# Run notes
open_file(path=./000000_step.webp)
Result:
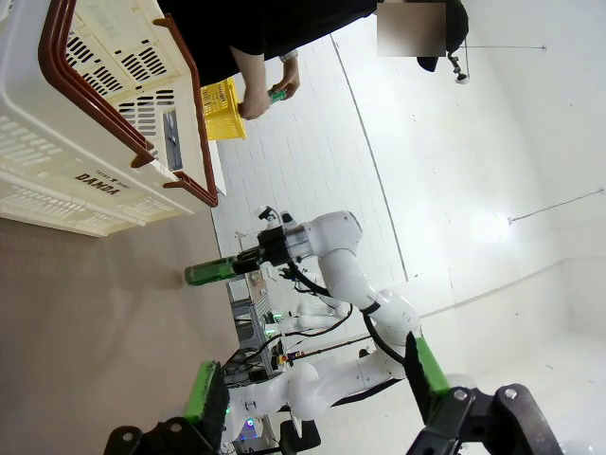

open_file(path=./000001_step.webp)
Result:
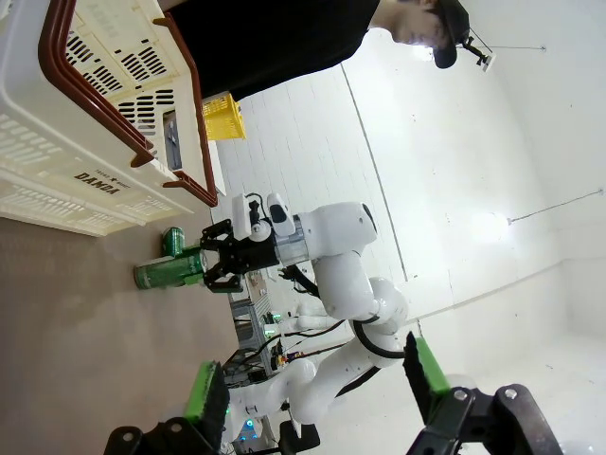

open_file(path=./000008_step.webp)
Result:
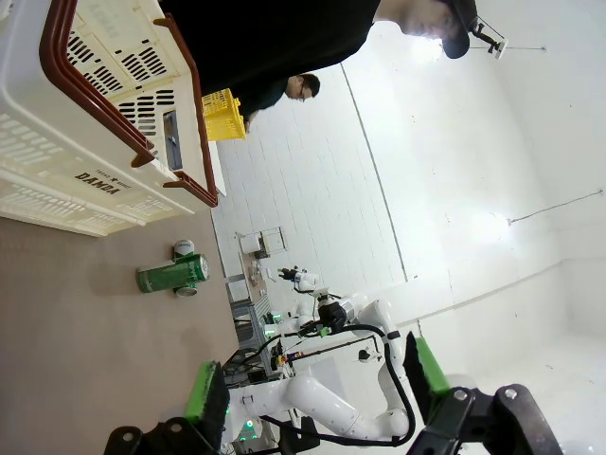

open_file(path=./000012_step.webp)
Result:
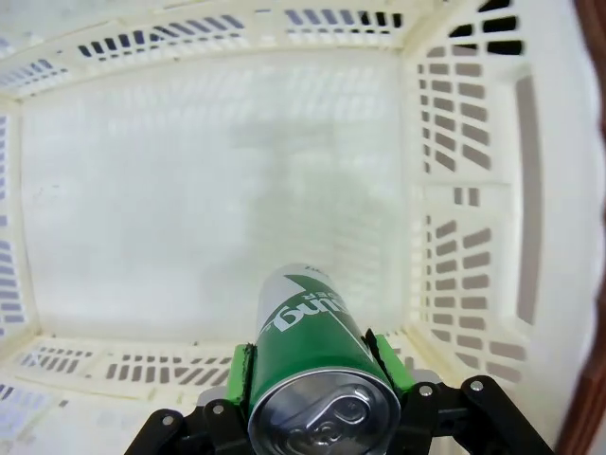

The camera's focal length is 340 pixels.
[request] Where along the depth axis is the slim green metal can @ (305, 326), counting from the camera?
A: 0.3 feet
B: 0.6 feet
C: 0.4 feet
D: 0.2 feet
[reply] C
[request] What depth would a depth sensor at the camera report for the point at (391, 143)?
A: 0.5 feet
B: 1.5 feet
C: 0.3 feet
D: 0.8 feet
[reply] D
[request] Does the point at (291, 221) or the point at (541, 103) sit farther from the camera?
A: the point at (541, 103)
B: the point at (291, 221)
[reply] B
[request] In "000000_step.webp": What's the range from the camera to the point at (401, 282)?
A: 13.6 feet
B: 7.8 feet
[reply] A
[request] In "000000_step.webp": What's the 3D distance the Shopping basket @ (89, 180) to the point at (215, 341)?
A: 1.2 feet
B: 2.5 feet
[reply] B
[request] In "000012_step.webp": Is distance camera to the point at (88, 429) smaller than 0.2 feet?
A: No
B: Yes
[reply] A
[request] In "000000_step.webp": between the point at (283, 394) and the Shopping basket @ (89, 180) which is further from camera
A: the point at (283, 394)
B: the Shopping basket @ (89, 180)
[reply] A
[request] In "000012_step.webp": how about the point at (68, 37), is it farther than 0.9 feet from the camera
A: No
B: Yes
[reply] A
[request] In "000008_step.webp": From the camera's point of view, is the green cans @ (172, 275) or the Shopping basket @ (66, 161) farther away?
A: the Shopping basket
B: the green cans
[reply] B
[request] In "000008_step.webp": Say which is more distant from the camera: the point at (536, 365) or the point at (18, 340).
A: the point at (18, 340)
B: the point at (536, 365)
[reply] B
